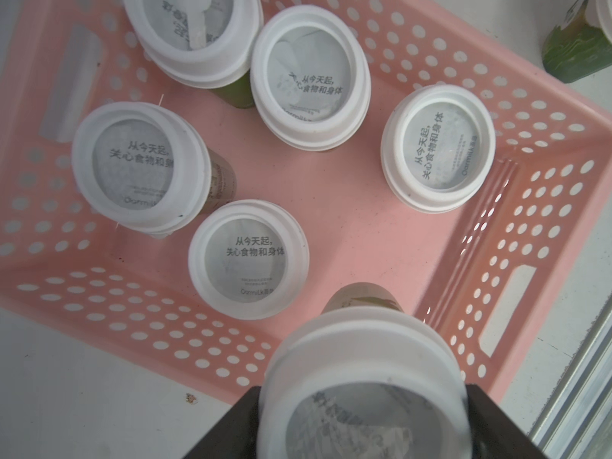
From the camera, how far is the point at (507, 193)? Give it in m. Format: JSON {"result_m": 0.208}
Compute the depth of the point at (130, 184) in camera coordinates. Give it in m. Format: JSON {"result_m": 0.176}
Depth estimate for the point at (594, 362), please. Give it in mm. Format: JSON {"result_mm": 210}
